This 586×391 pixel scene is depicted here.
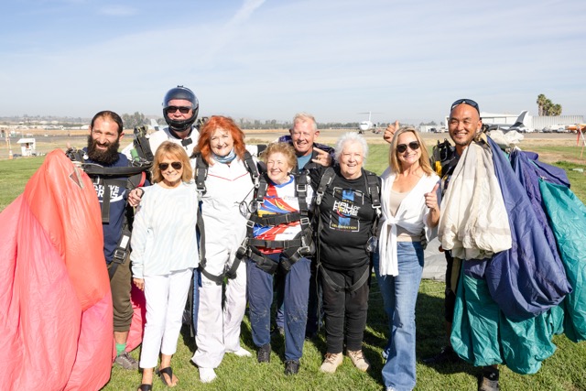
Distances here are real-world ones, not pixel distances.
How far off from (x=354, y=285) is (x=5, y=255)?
2.80 meters

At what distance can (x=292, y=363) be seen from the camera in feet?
12.9

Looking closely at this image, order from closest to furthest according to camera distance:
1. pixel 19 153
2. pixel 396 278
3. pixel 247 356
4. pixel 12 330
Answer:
1. pixel 12 330
2. pixel 396 278
3. pixel 247 356
4. pixel 19 153

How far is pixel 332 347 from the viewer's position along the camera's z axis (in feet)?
12.9

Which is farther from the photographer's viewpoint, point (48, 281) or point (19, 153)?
point (19, 153)

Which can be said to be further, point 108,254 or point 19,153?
point 19,153

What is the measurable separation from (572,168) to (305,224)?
60.0ft

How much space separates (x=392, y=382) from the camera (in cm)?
356

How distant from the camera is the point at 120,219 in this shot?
12.6 feet

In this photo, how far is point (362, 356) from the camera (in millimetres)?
4039

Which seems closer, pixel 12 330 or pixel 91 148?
pixel 12 330

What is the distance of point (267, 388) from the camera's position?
12.1 ft

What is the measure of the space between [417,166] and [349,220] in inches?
28.8

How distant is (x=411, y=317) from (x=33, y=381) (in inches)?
115

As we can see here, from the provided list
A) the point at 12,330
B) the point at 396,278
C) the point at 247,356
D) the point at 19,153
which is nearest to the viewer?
the point at 12,330

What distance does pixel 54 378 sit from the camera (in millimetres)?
3111

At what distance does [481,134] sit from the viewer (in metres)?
3.51

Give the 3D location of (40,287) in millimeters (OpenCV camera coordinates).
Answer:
(-1884, 684, 3135)

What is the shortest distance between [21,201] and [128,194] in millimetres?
815

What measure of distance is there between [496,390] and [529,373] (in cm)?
42

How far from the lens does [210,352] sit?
12.9ft

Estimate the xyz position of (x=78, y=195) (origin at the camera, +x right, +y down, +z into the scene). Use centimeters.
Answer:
(-175, 0, 342)

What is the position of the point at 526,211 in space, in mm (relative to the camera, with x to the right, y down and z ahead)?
(1761, 117, 3160)
